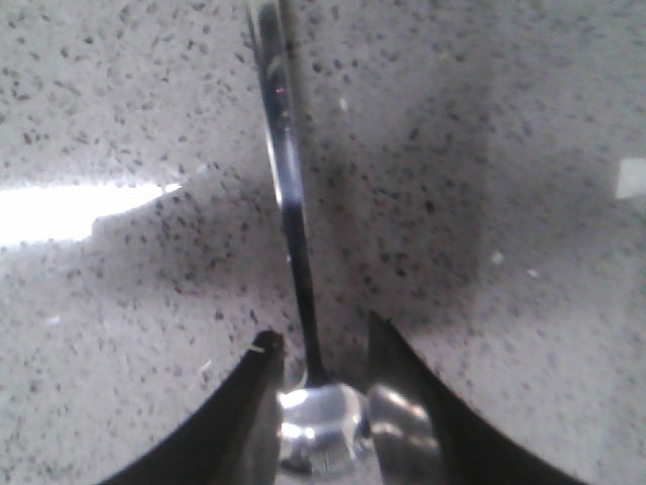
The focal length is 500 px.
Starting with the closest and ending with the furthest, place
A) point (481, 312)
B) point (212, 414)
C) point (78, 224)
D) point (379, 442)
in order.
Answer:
point (212, 414) < point (379, 442) < point (78, 224) < point (481, 312)

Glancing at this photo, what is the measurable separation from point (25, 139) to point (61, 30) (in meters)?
0.03

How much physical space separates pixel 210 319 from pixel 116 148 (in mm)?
52

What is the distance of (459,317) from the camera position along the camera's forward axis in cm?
15.0

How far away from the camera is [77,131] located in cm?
12.1

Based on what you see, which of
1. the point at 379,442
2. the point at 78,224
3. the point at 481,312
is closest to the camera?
the point at 379,442

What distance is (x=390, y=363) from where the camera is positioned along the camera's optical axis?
9.4 cm

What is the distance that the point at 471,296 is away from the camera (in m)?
0.15

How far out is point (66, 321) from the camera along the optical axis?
0.440 feet

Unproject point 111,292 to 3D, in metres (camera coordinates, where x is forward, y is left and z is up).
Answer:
(0.133, 0.056, -0.016)

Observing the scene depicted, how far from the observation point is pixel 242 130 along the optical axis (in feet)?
0.41

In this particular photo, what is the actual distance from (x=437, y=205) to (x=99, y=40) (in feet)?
0.31

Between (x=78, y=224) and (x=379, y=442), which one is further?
(x=78, y=224)

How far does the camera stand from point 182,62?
119mm

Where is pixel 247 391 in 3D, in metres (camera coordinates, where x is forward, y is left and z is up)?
(0.085, 0.012, -0.027)

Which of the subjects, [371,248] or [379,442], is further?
[371,248]

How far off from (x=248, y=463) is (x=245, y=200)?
74mm

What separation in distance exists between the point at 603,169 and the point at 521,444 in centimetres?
9.3

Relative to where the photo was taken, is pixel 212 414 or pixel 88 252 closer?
pixel 212 414

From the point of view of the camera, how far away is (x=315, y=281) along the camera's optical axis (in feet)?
0.46

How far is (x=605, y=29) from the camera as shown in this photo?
130mm

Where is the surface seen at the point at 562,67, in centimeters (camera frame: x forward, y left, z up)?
(13.1, -6.4, 4.3)
